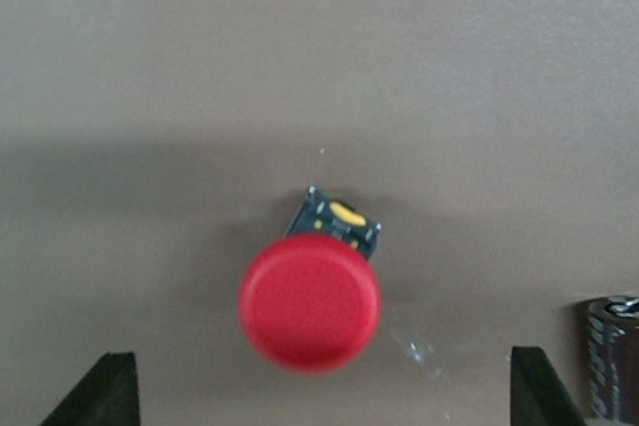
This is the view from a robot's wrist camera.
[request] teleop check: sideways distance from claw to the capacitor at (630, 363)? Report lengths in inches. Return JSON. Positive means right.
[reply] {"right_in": 4.3}
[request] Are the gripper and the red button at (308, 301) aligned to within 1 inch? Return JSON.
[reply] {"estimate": true}
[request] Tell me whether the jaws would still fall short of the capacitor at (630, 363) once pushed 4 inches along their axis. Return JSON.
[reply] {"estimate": false}
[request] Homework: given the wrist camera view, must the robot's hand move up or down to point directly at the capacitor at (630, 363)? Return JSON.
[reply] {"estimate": "down"}
